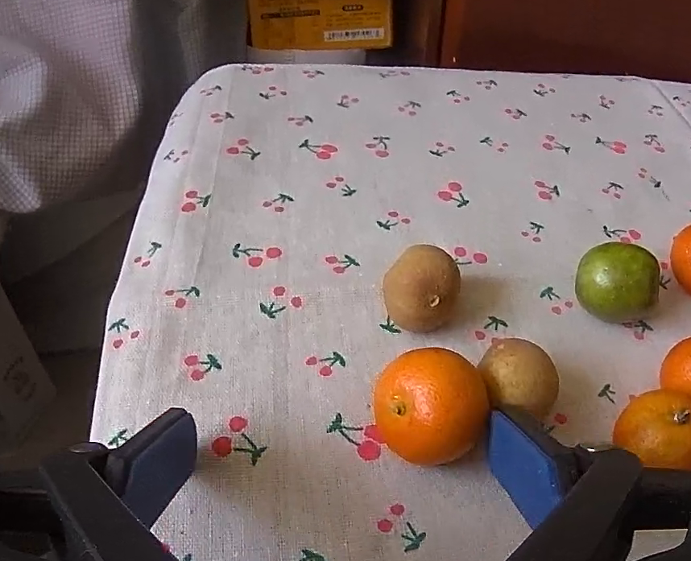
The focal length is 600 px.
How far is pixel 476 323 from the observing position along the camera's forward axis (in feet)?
0.678

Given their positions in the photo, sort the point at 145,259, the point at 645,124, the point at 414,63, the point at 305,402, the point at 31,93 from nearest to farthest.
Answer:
1. the point at 305,402
2. the point at 145,259
3. the point at 645,124
4. the point at 31,93
5. the point at 414,63

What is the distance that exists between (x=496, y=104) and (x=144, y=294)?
216 mm

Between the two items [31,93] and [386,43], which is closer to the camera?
[31,93]

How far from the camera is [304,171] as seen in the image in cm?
26.7

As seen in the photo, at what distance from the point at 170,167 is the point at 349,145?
85 millimetres

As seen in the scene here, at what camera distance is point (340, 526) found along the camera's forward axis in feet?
0.501

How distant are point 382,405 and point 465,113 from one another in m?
0.199

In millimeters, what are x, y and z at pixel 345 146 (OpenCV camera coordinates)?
(0, -63, 281)

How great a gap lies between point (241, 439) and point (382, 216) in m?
0.115

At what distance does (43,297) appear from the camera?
518mm

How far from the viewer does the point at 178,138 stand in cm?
28.5

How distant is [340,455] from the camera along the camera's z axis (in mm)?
168

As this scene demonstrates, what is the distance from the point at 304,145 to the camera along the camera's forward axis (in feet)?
0.923

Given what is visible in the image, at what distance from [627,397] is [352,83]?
225mm

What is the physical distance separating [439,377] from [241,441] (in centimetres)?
6.0

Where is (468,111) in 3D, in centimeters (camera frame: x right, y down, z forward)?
(6.6, -9.1, 31.0)

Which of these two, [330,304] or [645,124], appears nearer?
[330,304]

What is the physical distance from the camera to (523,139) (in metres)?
0.294

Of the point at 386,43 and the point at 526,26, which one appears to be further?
the point at 386,43

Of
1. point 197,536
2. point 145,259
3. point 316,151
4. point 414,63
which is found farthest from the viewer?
point 414,63

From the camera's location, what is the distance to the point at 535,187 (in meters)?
0.266

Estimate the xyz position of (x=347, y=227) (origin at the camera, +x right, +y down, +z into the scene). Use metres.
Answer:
(0.001, -0.021, 0.240)
